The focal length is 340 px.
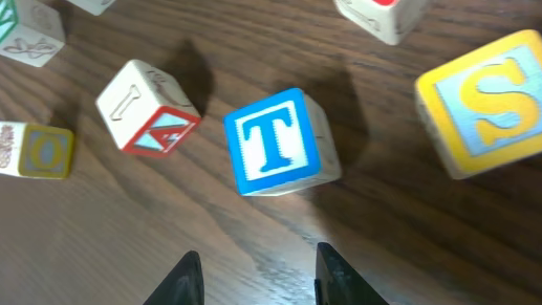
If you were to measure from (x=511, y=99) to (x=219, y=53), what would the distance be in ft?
0.389

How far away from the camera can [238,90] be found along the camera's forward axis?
15.7cm

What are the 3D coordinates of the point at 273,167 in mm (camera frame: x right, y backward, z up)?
(1, -112, -5)

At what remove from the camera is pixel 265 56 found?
0.154 meters

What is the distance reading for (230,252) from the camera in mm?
148

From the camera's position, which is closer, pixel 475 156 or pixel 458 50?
pixel 475 156

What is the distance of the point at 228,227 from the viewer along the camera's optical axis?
150mm

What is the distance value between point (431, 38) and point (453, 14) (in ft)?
0.035

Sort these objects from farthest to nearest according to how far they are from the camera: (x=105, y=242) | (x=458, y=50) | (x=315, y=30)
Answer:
(x=105, y=242)
(x=315, y=30)
(x=458, y=50)

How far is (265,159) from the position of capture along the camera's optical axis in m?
0.114

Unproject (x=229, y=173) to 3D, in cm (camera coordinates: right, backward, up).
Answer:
(-1.9, -15.3, -1.0)

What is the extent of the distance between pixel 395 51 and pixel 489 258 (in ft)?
0.254

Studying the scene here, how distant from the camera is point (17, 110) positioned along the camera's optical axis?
22.9 centimetres

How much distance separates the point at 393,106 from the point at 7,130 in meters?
0.198

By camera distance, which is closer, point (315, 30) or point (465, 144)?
point (465, 144)

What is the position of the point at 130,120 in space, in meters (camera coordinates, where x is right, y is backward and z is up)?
(-0.060, -0.141, 0.014)

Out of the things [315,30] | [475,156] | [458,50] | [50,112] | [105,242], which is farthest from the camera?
[50,112]

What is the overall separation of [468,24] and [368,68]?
0.116ft

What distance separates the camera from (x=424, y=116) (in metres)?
0.112

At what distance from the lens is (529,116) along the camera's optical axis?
87 millimetres

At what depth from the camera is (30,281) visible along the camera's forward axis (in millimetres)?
201

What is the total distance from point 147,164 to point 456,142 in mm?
140

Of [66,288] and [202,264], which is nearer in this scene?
[202,264]
